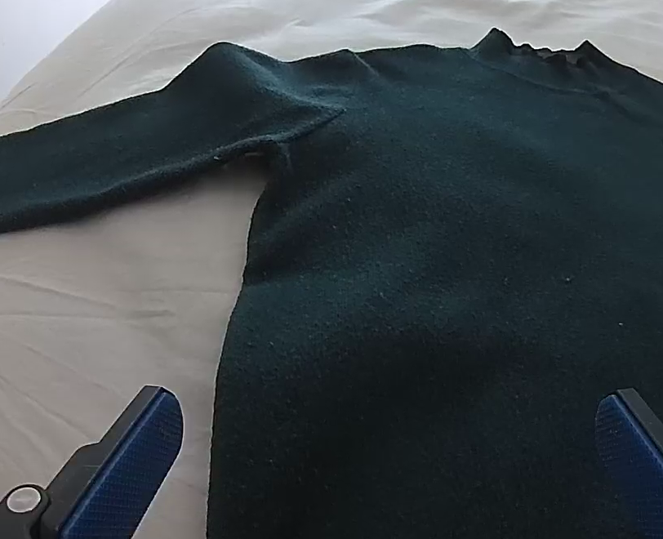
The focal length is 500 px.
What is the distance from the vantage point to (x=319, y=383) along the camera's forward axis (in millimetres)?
207

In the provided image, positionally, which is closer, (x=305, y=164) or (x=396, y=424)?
(x=396, y=424)

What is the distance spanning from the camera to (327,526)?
0.556 feet

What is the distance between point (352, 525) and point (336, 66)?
0.323 metres

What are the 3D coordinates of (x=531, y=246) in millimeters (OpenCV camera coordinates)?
(102, -12, 243)

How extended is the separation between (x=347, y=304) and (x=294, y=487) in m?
0.087

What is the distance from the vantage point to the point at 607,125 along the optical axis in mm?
308

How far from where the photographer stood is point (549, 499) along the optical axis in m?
0.167

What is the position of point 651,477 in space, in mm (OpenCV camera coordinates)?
(61, 42, 78)

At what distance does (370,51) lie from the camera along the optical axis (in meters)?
0.392

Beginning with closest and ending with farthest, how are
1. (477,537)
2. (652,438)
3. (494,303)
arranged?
(652,438) < (477,537) < (494,303)

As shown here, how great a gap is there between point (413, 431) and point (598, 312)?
108mm

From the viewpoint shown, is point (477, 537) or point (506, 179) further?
point (506, 179)

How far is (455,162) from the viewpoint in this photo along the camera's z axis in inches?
11.01

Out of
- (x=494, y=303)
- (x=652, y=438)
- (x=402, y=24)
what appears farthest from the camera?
(x=402, y=24)

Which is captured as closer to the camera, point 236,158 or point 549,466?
point 549,466

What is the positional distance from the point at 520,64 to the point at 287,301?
29.0cm

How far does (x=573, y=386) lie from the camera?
19.6 cm

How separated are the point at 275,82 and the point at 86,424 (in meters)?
0.264

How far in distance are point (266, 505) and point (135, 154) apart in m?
0.253

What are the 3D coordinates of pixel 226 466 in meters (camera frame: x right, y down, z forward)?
(-0.043, 0.078, 0.186)

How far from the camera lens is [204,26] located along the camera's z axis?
0.473 m

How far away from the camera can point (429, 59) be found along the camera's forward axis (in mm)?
374
